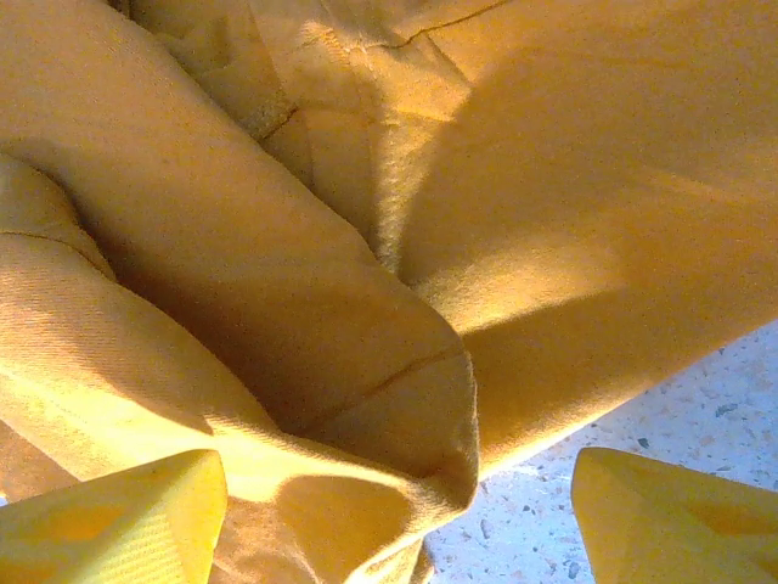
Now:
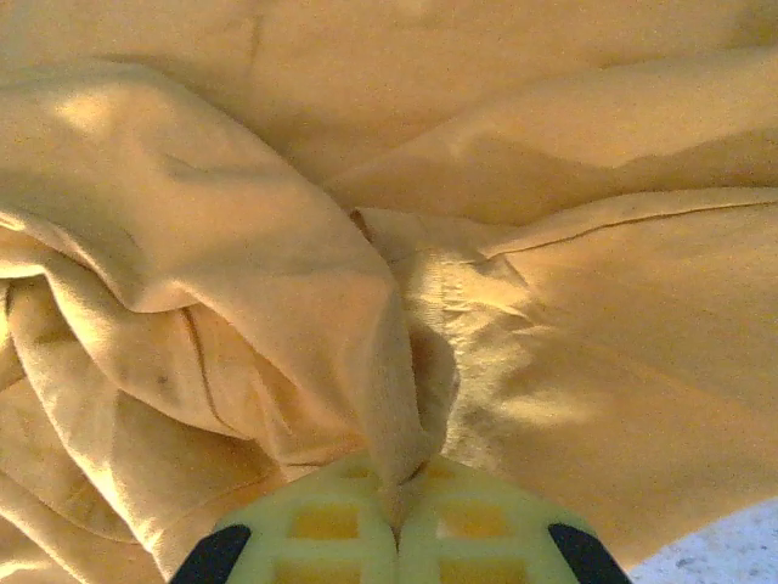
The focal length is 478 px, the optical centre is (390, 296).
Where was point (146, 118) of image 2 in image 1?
out of view
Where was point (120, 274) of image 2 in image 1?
out of view
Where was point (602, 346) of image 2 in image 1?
[590, 141]
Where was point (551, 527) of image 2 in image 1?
on the gripper
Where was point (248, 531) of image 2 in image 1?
on the gripper
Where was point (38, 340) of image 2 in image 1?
out of view
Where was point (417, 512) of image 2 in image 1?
on the gripper
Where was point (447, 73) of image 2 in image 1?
out of view
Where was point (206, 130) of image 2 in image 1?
out of view
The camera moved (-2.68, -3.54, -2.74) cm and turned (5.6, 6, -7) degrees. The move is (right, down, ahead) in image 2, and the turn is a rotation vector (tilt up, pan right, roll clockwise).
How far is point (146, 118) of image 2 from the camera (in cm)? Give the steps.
Match in image 1: out of view, so can't triangulate
Depth: about 13.5 cm
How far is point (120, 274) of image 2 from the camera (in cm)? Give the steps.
Match in image 1: out of view, so can't triangulate
Depth: about 12.1 cm
